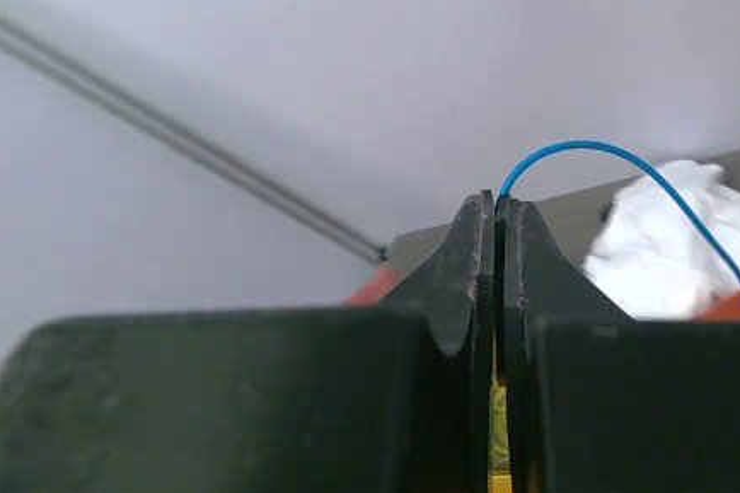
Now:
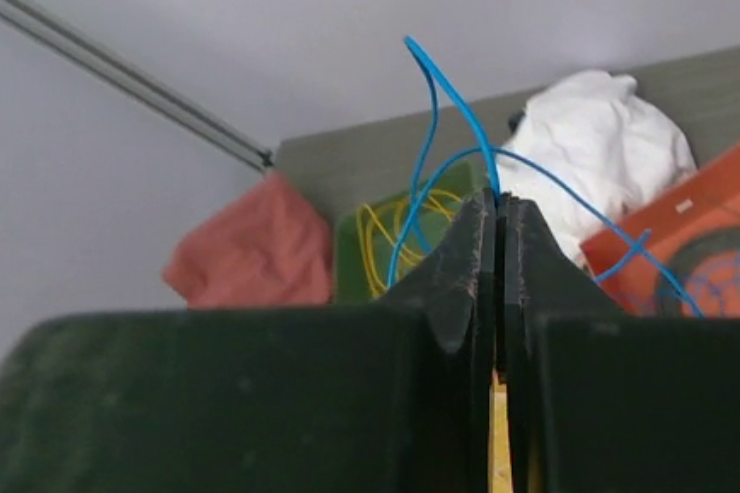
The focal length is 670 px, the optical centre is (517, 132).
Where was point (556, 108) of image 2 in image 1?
[644, 199]
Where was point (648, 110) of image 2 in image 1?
[735, 197]
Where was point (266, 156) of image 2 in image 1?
[382, 251]
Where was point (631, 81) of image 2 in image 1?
[718, 168]
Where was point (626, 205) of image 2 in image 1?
[715, 294]
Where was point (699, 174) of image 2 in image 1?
out of view
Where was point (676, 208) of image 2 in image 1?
out of view
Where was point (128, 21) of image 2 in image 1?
[263, 135]
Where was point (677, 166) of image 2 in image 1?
out of view
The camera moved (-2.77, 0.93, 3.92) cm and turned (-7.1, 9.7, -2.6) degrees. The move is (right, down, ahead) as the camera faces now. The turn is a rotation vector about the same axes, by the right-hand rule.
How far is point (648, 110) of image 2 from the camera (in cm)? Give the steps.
Match in image 1: (735, 197)
Lens distortion: small
With the camera's turn undone = (735, 197) rotated by (7.1, -9.7, 2.6) degrees = (613, 120)
Disparity in x = 613 − 648 = -35 px
Pixels from centre = 613 − 517 = 96 px
Depth = (focal length × move right − pixels from centre × move ahead) ÷ disparity = (670 × (-2.77) − 96 × 3.92) ÷ (-35) = (-1855.9 − 376.32) ÷ (-35) = -2232.22 ÷ (-35) = 63.8 cm
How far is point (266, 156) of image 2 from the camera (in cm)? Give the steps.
Match in image 1: (382, 251)
Lens distortion: small
With the camera's turn undone = (382, 251) rotated by (7.1, -9.7, 2.6) degrees = (258, 161)
Disparity in x = 258 − 266 = -8 px, too small to triangulate
Estimated depth ≈ 99.3 cm
